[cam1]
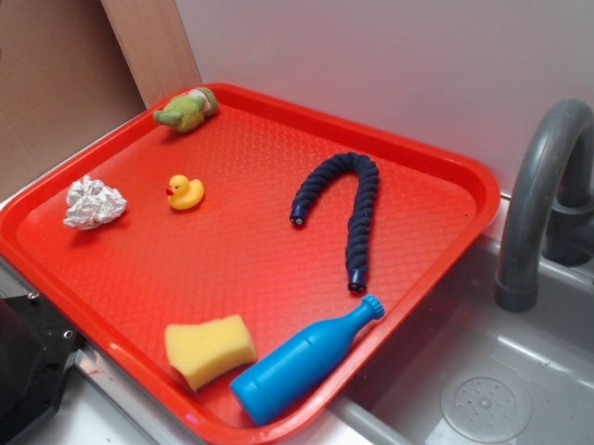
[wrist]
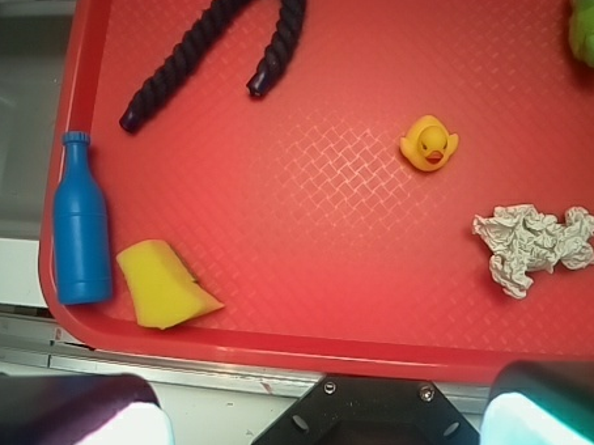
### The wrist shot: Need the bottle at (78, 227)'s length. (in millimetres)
111

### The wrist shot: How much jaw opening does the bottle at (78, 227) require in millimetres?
32

